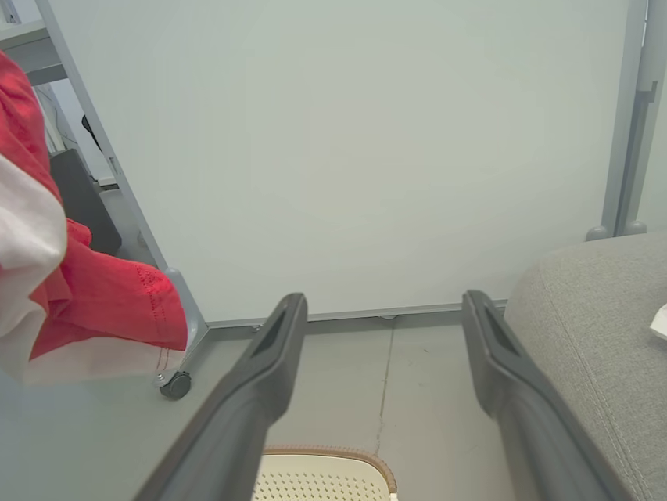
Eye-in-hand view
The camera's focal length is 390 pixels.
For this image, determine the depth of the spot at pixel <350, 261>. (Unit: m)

0.859 m.

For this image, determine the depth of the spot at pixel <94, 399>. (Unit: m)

0.969 m.

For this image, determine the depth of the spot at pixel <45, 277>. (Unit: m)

0.156 m.

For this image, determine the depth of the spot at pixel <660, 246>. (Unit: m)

0.416 m.

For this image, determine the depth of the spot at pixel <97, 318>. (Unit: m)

0.184 m.

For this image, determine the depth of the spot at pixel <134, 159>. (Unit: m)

0.834 m.

